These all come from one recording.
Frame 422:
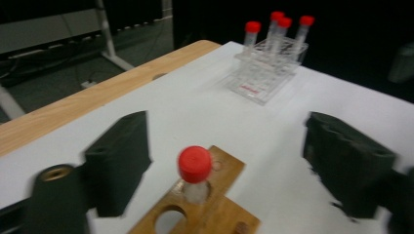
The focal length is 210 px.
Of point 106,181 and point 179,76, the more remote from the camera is point 179,76.
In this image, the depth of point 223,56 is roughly 53 cm.
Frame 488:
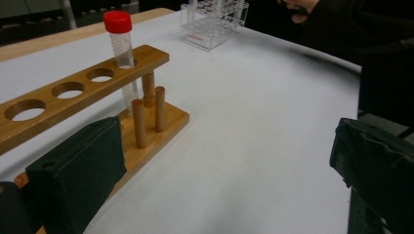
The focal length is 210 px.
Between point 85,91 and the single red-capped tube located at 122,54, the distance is 5 cm.
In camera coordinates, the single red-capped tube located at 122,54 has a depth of 19 cm.
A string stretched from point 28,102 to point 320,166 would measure 29 cm.
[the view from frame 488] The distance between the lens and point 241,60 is 43 cm.
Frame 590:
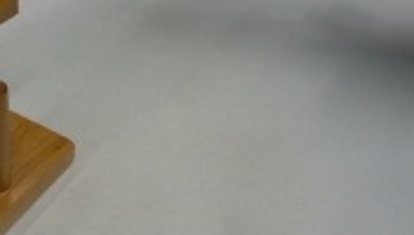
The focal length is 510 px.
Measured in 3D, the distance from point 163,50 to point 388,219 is 19 cm.
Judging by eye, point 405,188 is 30 cm from the camera.
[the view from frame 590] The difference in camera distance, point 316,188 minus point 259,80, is -7 cm.
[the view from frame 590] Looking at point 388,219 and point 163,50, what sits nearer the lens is point 388,219.
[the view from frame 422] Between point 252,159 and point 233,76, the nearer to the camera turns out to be point 252,159.
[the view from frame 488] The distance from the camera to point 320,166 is 25 cm.
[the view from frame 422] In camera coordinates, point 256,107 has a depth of 38 cm.
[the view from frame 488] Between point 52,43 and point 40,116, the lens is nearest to point 40,116.
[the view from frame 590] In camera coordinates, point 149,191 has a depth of 26 cm.
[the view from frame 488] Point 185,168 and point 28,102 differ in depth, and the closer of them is point 28,102.
